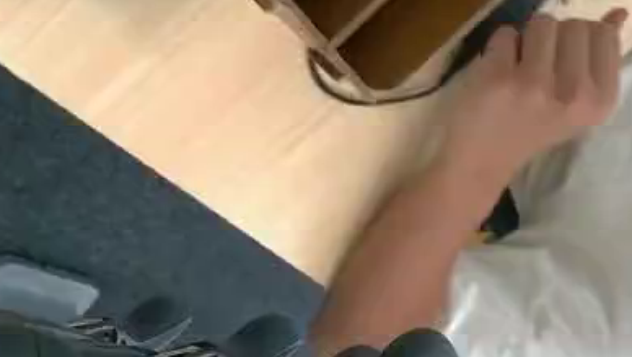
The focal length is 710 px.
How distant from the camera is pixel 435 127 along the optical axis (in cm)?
57.6

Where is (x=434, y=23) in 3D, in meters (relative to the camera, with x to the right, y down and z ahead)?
(0.047, -0.062, 0.289)

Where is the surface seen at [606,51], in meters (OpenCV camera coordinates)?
(0.193, -0.085, 0.493)

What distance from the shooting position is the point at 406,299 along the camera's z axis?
1.972 feet

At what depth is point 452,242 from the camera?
58.0cm

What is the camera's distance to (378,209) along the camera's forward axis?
61.0 centimetres

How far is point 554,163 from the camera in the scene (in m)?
0.790

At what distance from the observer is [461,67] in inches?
21.43

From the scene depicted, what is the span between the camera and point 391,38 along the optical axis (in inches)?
11.65

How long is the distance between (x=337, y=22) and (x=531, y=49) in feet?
0.826

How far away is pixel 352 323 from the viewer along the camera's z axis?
0.611 meters

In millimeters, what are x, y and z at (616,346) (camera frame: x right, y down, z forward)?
(269, 152, 662)

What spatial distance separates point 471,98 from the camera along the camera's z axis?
0.510m
